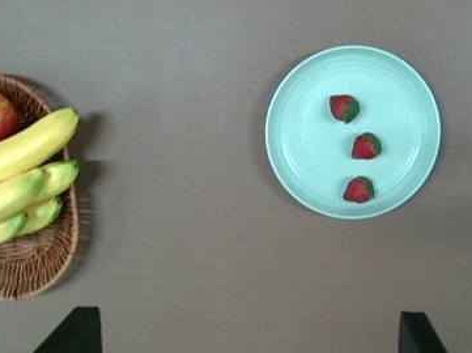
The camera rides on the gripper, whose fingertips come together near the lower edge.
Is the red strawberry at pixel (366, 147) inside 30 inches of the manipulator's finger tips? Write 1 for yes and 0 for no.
1
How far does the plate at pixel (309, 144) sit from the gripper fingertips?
17.5 inches in a straight line.
